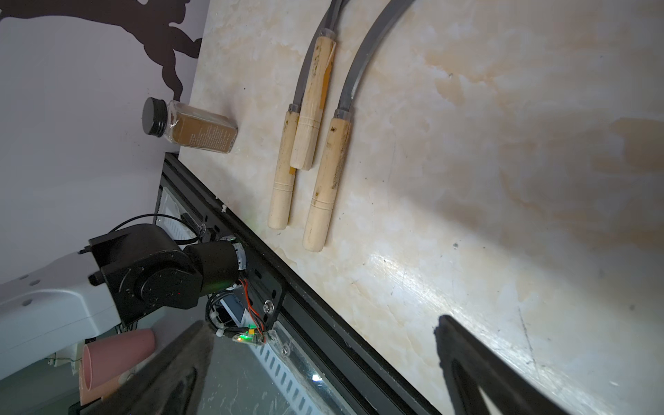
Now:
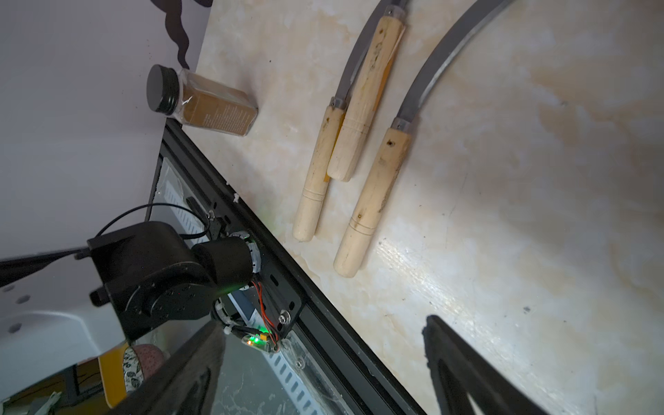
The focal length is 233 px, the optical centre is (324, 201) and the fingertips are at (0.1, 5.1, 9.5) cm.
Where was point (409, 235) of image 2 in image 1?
[360, 205]
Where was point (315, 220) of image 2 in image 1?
[286, 209]
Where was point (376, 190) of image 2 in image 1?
[326, 170]
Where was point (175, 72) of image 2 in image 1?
[165, 102]
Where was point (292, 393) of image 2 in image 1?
[282, 385]
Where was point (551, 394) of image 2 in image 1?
[487, 317]
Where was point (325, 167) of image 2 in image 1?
[288, 160]
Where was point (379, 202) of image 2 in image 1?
[331, 180]
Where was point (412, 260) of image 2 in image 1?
[365, 227]
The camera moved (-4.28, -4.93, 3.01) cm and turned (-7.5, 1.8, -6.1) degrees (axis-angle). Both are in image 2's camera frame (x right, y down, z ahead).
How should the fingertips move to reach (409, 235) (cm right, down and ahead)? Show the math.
Match in image 1: (360, 205)
Lens distortion: small
Corrected for the turn = (360, 205) rotated by (7.5, -1.8, 6.1) degrees = (354, 178)
Parallax in y = 178 − 235 = -57 px
Pixels from centre = 178 − 201 = -23 px
Depth = (focal length × move down − pixels from centre × move ahead) ÷ parallax = (233 × (-4.93) − (-23) × 3.01) ÷ (-57) = (-1148.69 − (-69.23)) ÷ (-57) = -1079.46 ÷ (-57) = 18.9 cm
Right of the camera ≈ 6.9 cm
Down from the camera ≈ 2.6 cm
Offset = (right, down, depth) − fingertips = (6.9, 2.6, 18.9) − (0.1, 5.1, 9.5) = (6.8, -2.5, 9.4) cm
Would closing now pinch that exact spot? no
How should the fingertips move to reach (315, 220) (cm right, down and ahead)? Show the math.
Match in image 1: (286, 209)
Lens distortion: small
Corrected for the turn = (286, 209) rotated by (7.5, -1.8, 6.1) degrees = (279, 174)
Parallax in y = 174 − 220 = -46 px
Pixels from centre = 174 − 201 = -27 px
Depth = (focal length × move down − pixels from centre × move ahead) ÷ parallax = (233 × (-4.93) − (-27) × 3.01) ÷ (-46) = (-1148.69 − (-81.27)) ÷ (-46) = -1067.42 ÷ (-46) = 23.2 cm
Right of the camera = (x − centre x) × depth ÷ focal length = (315 − 324) × 23.2 ÷ 233 = -0.9 cm
Down from the camera = (y − centre y) × depth ÷ focal length = (220 − 201) × 23.2 ÷ 233 = 1.9 cm
Offset = (right, down, depth) − fingertips = (-0.9, 1.9, 23.2) − (0.1, 5.1, 9.5) = (-1.0, -3.2, 13.7) cm
Would closing now pinch that exact spot? no
